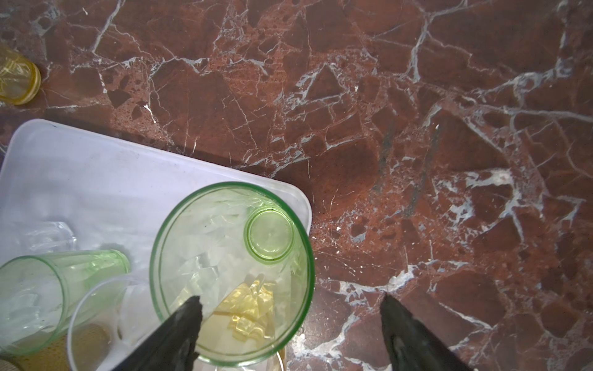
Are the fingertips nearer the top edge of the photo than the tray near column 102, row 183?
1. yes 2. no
2
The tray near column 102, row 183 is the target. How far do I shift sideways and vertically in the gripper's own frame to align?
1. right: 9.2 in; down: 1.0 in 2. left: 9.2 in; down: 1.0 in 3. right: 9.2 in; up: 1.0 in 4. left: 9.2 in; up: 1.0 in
2
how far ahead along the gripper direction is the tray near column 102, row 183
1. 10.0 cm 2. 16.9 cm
2
